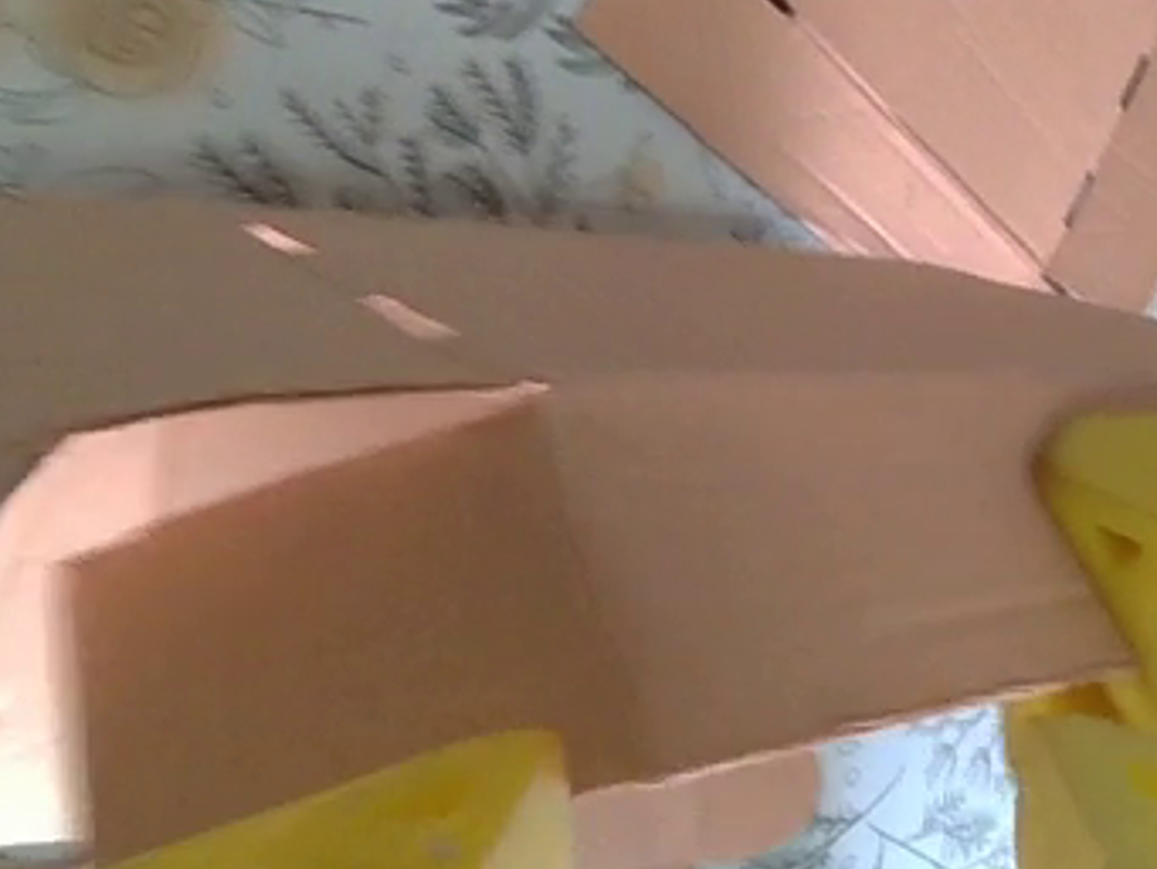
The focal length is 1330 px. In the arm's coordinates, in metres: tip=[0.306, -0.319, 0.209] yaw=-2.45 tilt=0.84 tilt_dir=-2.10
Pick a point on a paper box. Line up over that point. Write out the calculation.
Paper box: at (252, 507)
Where the gripper would land: (631, 704)
Gap right in the image: about -0.015 m
Gap up in the image: about 0.013 m
Image right, in the arm's axes = (cos(yaw), sin(yaw)) = (cos(-2.45), sin(-2.45)) = (-0.770, -0.638)
Image up, in the arm's axes = (-sin(yaw), cos(yaw)) = (0.638, -0.770)
Move = gap right * image right + gap up * image up = -0.015 * (-0.770, -0.638) + 0.013 * (0.638, -0.770) = (0.020, 0.000) m
Target = tip + move = (0.306, -0.319) + (0.020, 0.000) = (0.326, -0.319) m
Distance to move = sqrt(0.020^2 + 0.000^2) = 0.02000 m
Already lined up (within 0.02 m)? 0.02000 >= 0.02, so no
